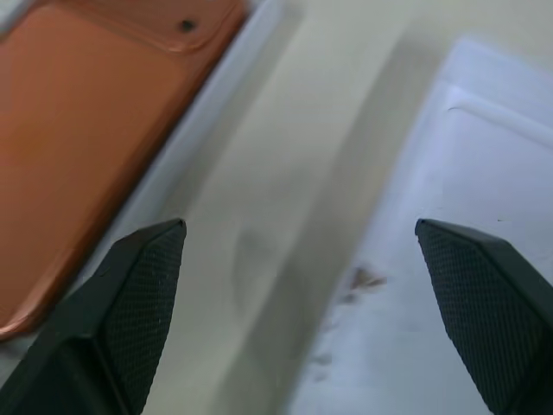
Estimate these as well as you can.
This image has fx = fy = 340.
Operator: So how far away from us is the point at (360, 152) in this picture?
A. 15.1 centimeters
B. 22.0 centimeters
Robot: A
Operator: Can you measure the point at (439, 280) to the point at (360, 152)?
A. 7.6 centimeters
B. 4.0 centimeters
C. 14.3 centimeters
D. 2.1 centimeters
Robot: A
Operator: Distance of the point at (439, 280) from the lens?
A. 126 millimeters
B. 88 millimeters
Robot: B
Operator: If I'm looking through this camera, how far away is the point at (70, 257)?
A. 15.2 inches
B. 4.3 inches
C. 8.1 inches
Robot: B
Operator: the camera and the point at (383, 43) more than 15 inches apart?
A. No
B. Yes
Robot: A
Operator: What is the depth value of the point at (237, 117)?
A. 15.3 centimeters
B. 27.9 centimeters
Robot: A
